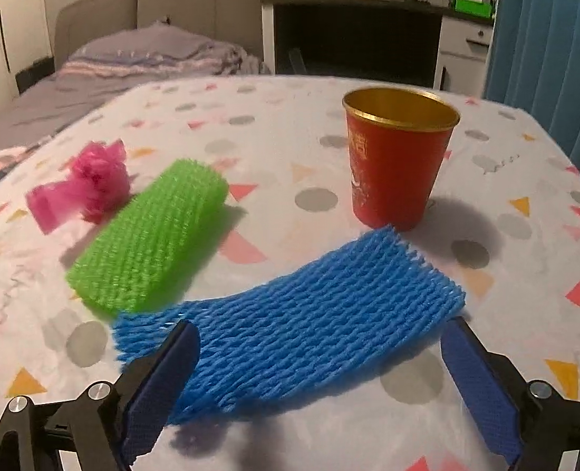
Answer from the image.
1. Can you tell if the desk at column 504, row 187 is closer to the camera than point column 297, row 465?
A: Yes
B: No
B
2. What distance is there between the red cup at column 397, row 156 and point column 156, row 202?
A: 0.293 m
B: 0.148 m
B
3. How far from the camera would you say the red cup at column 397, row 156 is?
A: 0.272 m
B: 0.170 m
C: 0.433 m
B
